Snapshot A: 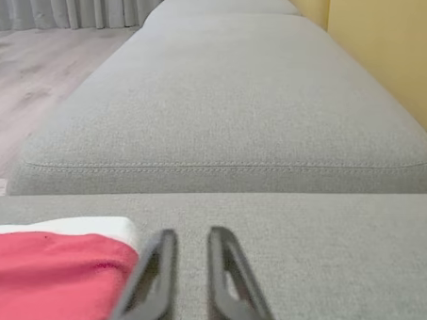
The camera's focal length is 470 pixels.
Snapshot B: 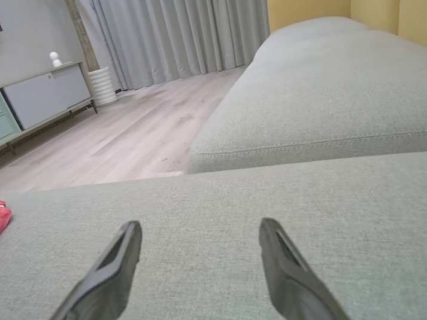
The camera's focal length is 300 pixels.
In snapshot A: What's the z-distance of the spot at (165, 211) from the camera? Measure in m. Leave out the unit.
0.365

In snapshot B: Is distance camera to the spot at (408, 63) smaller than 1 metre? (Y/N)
Y

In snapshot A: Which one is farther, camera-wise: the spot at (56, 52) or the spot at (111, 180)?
spot at (56, 52)

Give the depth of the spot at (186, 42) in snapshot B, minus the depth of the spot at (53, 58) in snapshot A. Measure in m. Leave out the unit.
0.901

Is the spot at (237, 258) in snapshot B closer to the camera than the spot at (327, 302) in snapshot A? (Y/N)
Y

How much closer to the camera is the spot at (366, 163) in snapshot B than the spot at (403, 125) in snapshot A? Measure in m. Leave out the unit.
0.320

